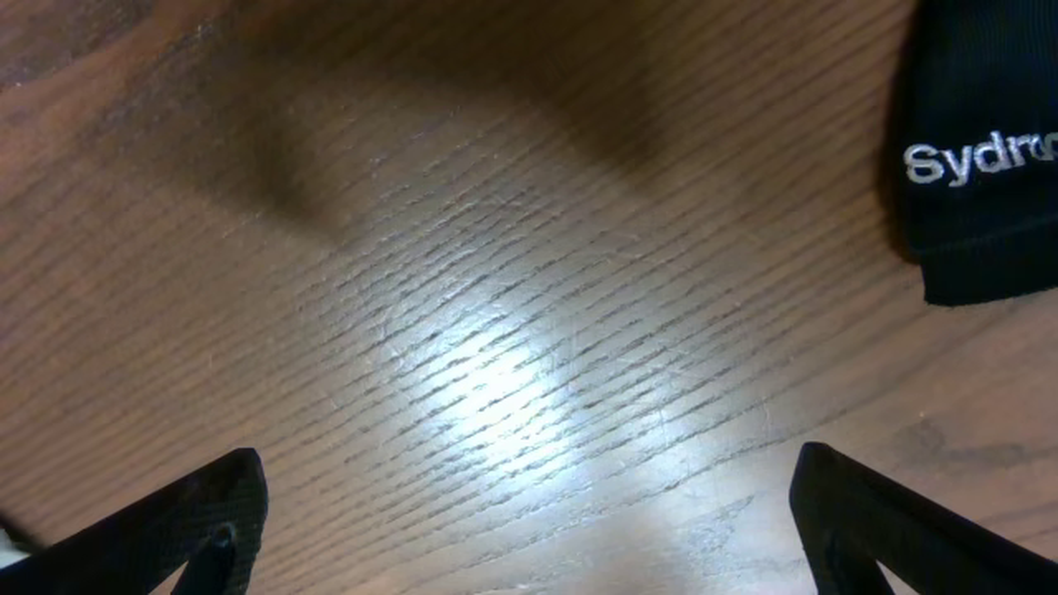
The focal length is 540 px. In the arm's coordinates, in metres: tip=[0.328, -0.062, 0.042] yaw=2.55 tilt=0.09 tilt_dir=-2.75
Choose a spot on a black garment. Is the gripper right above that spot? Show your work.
Black garment: at (976, 123)
Going straight down, the gripper lands at: (514, 354)
Error right in the image ≈ 0.105 m
Error up in the image ≈ 0.061 m
Image right, in the arm's axes = (cos(yaw), sin(yaw)) = (cos(2.55), sin(2.55)) = (-0.830, 0.558)
Image up, in the arm's axes = (-sin(yaw), cos(yaw)) = (-0.558, -0.830)
Move = error right * image right + error up * image up = 0.105 * (-0.830, 0.558) + 0.061 * (-0.558, -0.830) = (-0.121, 0.008) m
New position = tip + move = (0.328, -0.062) + (-0.121, 0.008) = (0.207, -0.054) m
Length of the move = sqrt((-0.121)^2 + 0.008^2) = 0.121 m
Lined up (within 0.02 m)? 0.121 >= 0.02, so no
